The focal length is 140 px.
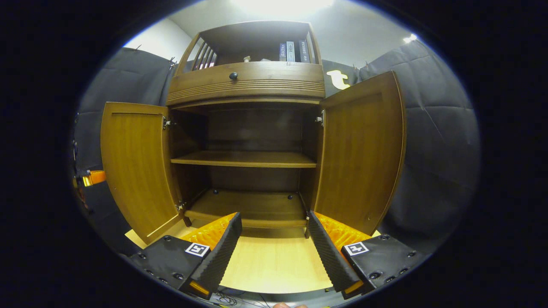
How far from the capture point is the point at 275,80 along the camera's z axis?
1.175 feet

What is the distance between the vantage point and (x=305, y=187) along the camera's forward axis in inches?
23.40

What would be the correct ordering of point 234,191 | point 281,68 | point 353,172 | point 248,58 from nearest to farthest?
point 353,172, point 281,68, point 248,58, point 234,191

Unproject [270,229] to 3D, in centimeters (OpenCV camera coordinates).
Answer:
(-1.6, 40.7, 56.1)

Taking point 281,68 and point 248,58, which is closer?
point 281,68

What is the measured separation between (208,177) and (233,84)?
0.647 m

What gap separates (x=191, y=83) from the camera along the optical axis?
34.6 centimetres

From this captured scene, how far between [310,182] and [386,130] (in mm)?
394

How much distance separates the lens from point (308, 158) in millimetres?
513

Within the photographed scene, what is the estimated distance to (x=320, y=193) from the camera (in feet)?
1.260

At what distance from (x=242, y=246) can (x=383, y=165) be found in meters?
0.564

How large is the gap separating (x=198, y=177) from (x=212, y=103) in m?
0.477

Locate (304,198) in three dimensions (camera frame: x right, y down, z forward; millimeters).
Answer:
(137, 228, 572)

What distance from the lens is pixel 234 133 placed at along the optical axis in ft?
2.391

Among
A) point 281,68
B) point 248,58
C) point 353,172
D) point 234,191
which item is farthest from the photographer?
point 234,191

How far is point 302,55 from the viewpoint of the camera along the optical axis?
1.466 ft

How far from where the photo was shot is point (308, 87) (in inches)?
14.29

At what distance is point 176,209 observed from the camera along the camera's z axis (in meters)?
0.414

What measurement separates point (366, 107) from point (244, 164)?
359 millimetres

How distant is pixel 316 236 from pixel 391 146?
15.5cm

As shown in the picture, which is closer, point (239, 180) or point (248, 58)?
point (248, 58)

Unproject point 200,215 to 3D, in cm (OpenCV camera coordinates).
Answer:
(-31.7, 29.7, 47.4)
